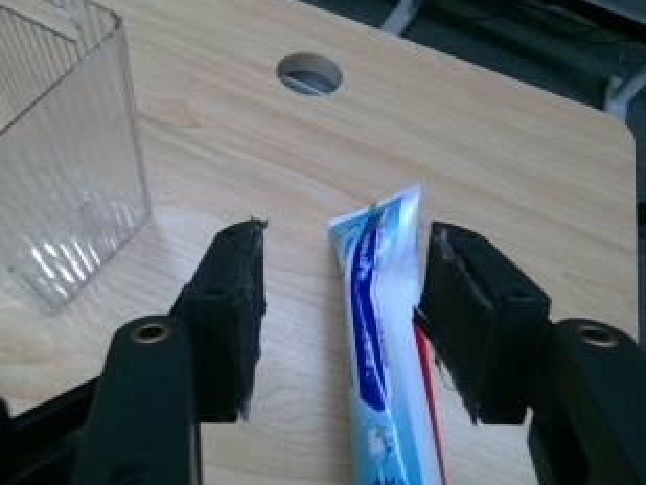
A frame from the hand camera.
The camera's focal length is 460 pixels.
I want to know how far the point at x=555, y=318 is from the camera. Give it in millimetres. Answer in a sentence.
The estimated depth of the point at x=555, y=318 from the camera is 261 mm.
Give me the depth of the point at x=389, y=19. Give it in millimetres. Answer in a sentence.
Relative to the camera, the point at x=389, y=19 sits at a depth of 1503 mm.
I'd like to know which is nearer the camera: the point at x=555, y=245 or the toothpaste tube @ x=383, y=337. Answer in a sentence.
The nearer to the camera, of the point at x=555, y=245 and the toothpaste tube @ x=383, y=337, is the toothpaste tube @ x=383, y=337.
